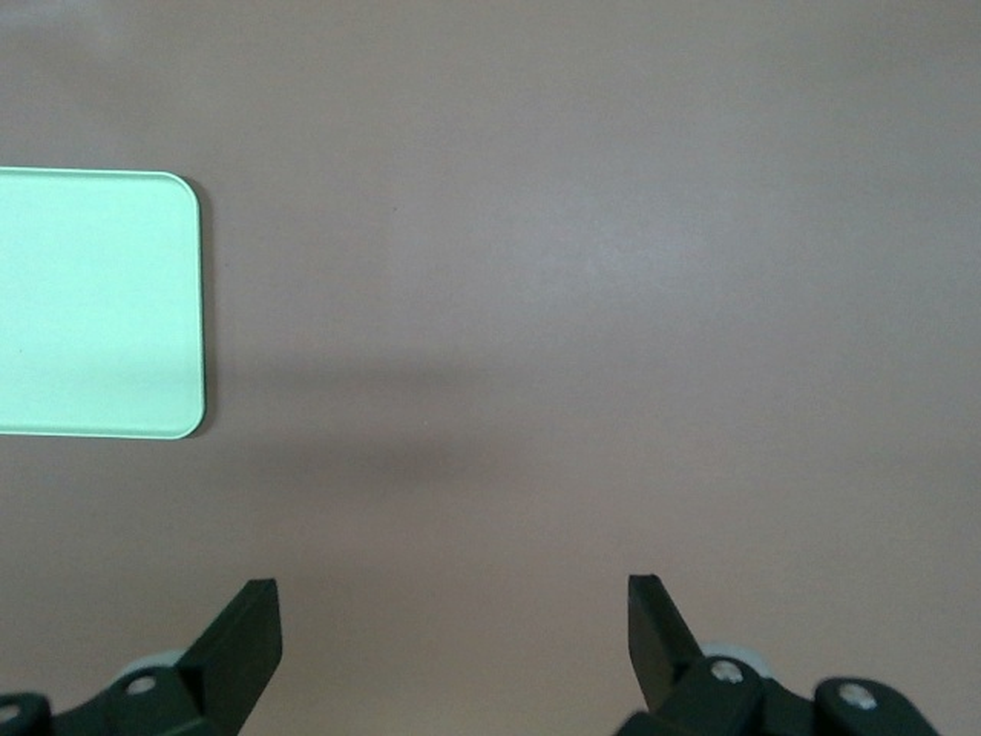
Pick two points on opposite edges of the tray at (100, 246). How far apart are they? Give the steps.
Real span ~ 26.6 cm
Edges: (102, 172), (102, 436)
Apparent span = 436 - 172 = 264 px
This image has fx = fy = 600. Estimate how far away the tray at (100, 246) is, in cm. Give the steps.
Depth = focal length * real span / apparent span = 600 * 26.6 / 264 = 60.5 cm
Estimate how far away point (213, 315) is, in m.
0.60
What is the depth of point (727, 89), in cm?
56.4
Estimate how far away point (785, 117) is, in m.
0.57
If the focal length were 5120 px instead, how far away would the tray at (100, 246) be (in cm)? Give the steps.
Depth = focal length * real span / apparent span = 5120 * 26.6 / 264 = 515.9 cm
